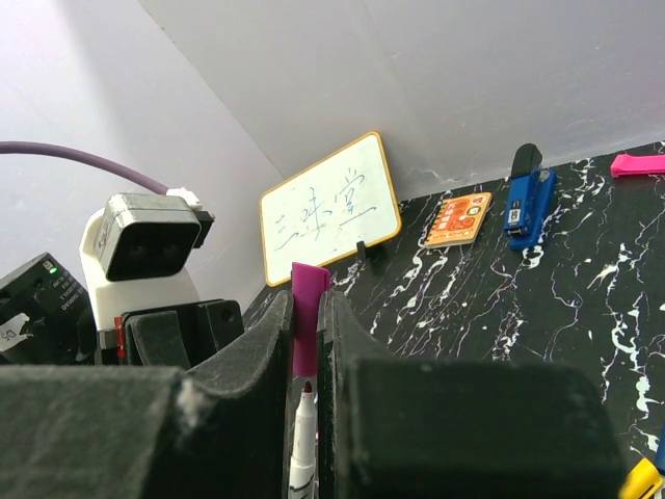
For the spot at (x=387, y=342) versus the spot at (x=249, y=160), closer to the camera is the spot at (x=387, y=342).
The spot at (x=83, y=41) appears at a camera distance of 72 cm.
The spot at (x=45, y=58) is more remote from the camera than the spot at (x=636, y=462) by 41 cm.
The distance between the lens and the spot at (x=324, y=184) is 77 cm.
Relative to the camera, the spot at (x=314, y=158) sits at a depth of 88 cm.
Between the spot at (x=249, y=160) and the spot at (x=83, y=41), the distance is 37 cm.
